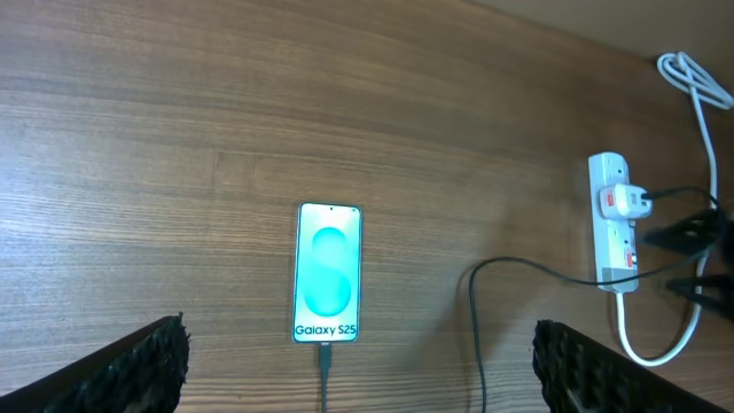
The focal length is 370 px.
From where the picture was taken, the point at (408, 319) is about 17 inches away.
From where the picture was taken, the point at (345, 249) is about 16 inches away.
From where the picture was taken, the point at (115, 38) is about 15 inches away.
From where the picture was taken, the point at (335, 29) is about 18 inches away.
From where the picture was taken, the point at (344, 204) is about 17 inches away.
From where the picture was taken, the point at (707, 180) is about 26 inches away.
